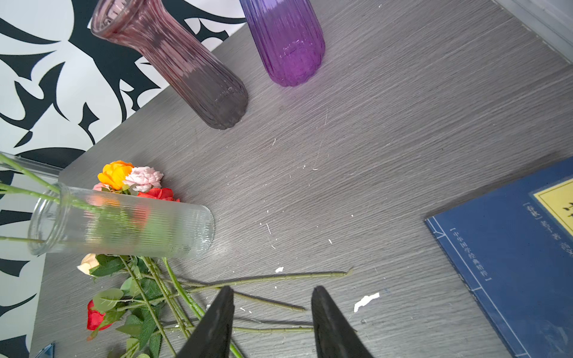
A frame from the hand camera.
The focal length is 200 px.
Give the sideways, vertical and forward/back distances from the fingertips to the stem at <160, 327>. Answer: 18.5 cm to the left / 25.9 cm down / 13.1 cm forward
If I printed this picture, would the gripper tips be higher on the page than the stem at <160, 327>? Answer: yes
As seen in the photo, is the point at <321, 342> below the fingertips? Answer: yes
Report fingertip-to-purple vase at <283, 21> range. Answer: approximately 29.6 cm
